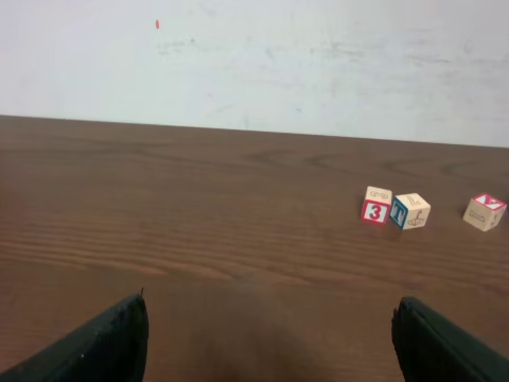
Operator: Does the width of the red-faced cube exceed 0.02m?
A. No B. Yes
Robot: B
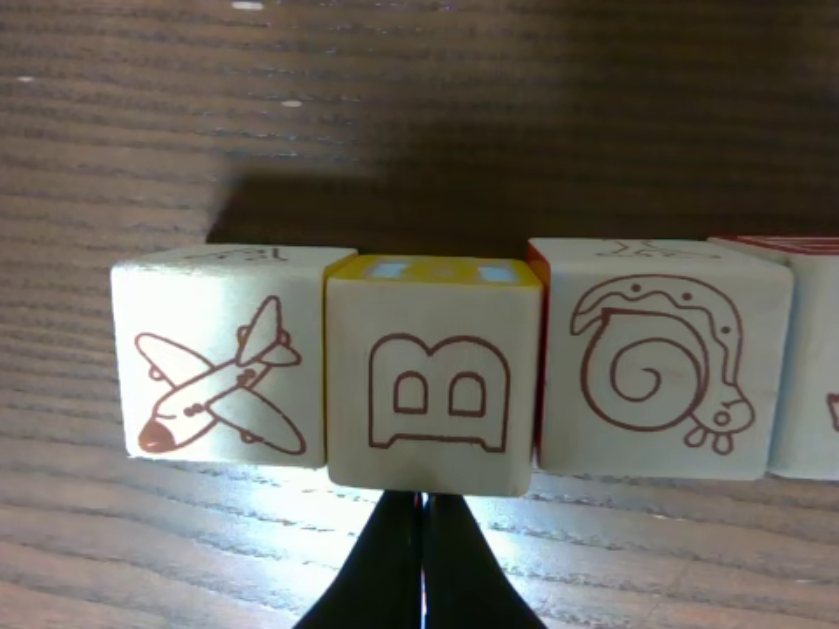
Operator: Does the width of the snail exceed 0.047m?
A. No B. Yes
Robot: A
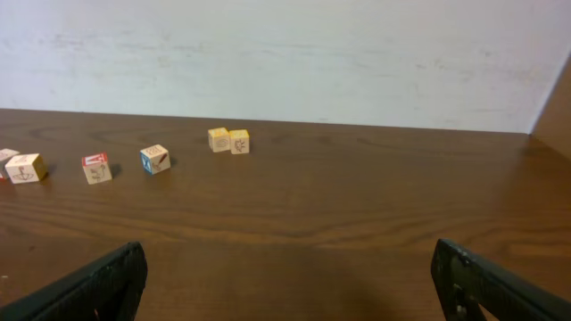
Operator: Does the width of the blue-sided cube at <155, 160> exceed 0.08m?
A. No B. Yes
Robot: A
